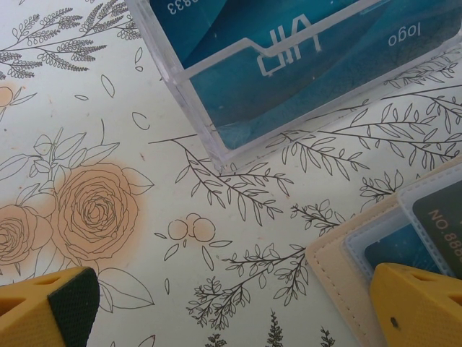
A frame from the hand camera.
Suppose a grasp at the current spot misses the thin dark credit card @ [438, 211]. Seen from the camera, which side of the empty grasp is the thin dark credit card @ [438, 211] on, right or left?
a) left
b) right
Answer: b
To slip past the thin dark credit card @ [438, 211] without contact, should the gripper travel along the right or left part of the frame?
a) left
b) right
Answer: a
